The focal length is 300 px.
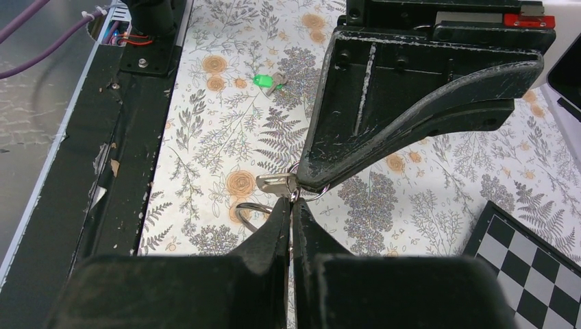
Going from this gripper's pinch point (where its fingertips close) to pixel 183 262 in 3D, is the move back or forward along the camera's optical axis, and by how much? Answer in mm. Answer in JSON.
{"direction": "back", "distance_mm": 115}

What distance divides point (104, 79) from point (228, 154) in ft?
0.720

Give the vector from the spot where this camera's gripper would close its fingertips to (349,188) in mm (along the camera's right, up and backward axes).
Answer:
(83, -12, -281)

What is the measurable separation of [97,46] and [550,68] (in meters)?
0.557

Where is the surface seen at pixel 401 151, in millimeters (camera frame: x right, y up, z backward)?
(174, 26, -474)

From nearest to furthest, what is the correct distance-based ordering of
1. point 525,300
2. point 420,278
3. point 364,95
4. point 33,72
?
point 420,278, point 364,95, point 525,300, point 33,72

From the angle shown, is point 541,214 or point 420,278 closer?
point 420,278

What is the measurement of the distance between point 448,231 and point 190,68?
0.467m

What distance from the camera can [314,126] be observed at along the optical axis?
0.502 feet

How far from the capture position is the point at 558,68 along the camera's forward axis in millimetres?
155

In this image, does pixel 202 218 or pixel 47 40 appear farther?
pixel 47 40

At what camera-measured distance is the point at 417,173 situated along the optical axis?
46.1cm

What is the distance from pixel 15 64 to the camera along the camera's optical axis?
42.4cm

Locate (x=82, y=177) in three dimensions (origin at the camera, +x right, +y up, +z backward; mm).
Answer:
(-265, -13, -370)

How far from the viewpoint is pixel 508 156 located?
508 mm

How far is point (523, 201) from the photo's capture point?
1.550 ft

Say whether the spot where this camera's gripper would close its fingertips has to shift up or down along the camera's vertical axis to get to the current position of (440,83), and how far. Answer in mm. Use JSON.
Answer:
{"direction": "up", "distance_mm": 62}

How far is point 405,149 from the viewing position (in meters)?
0.478

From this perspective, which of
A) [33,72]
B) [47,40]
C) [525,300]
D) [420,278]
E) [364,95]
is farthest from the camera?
[47,40]

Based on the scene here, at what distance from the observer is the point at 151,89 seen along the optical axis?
0.444m

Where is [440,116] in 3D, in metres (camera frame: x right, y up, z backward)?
(0.079, 0.027, -0.158)

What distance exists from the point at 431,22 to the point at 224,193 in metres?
0.313

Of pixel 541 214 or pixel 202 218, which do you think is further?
pixel 541 214

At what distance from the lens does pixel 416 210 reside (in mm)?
433

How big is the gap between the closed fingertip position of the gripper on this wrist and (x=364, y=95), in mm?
66

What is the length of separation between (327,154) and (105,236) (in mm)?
324
